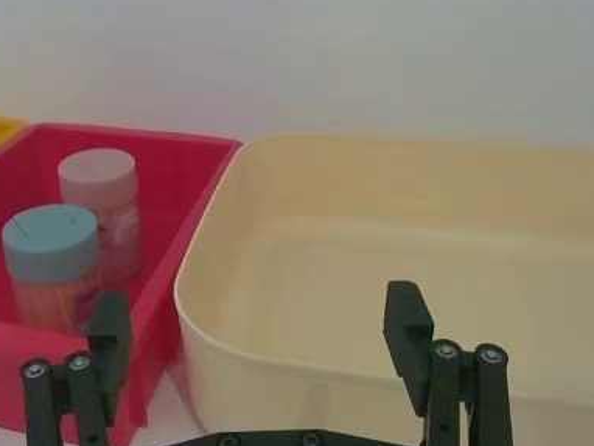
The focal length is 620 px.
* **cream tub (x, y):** (479,182)
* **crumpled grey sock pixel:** Crumpled grey sock not found.
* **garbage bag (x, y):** Garbage bag not found.
